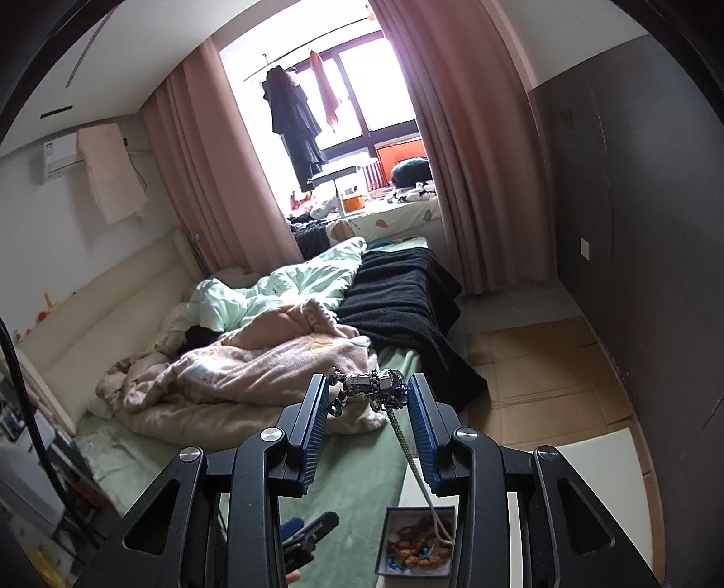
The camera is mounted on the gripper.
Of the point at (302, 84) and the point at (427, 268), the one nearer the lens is the point at (427, 268).
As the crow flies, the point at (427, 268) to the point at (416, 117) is 0.8 meters.
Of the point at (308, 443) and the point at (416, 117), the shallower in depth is the point at (308, 443).
